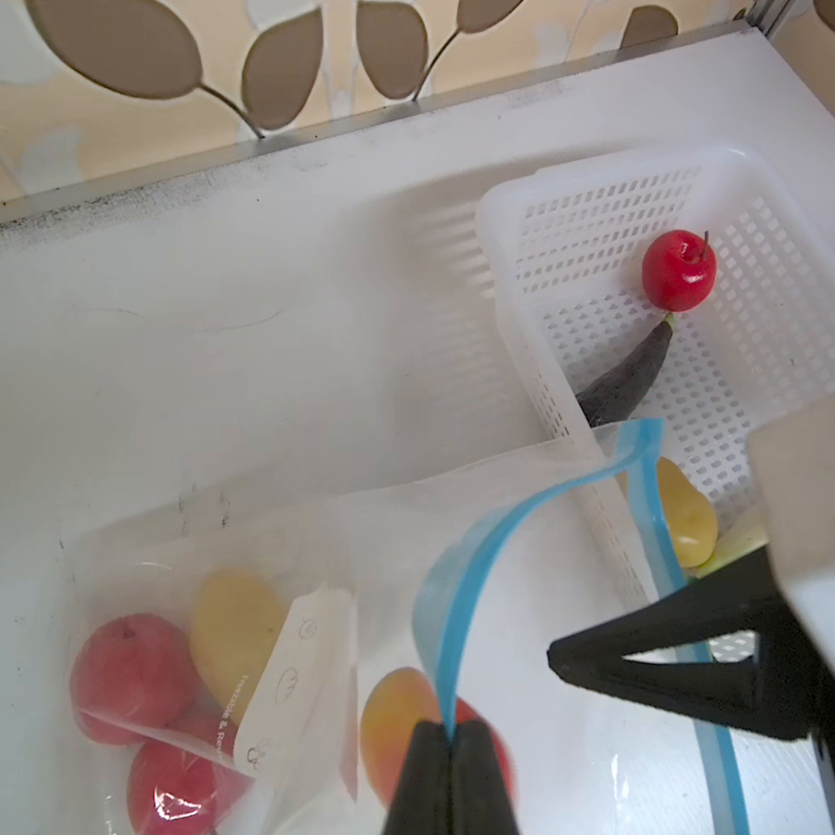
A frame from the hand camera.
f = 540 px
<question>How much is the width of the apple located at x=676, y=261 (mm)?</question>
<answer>58</answer>
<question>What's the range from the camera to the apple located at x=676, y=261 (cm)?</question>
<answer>44.1</answer>
